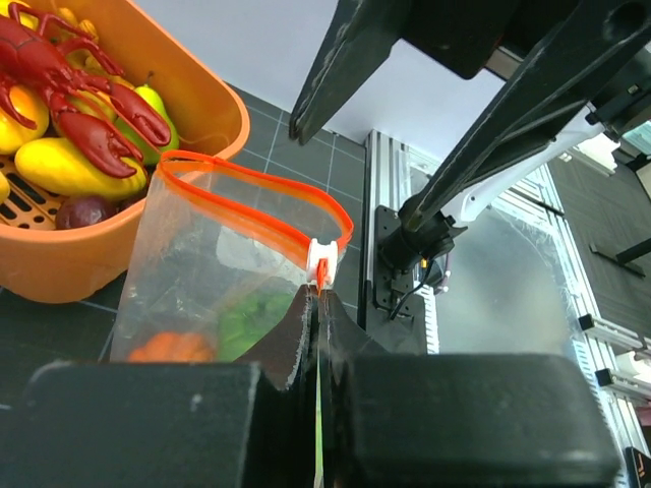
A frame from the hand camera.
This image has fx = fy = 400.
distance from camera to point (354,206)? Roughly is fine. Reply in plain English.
The z-distance from the camera to point (354,206) is 27 inches.
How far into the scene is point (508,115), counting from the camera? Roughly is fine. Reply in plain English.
The depth of point (508,115) is 5 inches.
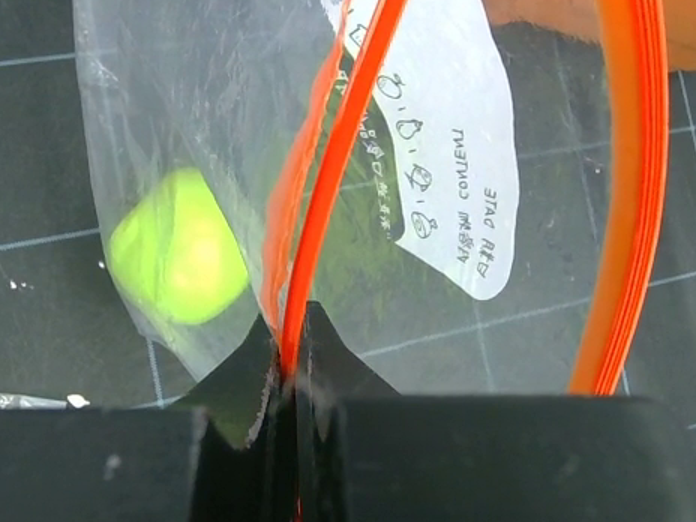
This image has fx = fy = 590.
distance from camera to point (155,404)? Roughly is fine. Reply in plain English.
The z-distance from the camera to point (155,404) is 14 inches.
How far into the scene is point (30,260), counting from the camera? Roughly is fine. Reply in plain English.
The depth of point (30,260) is 13 inches.
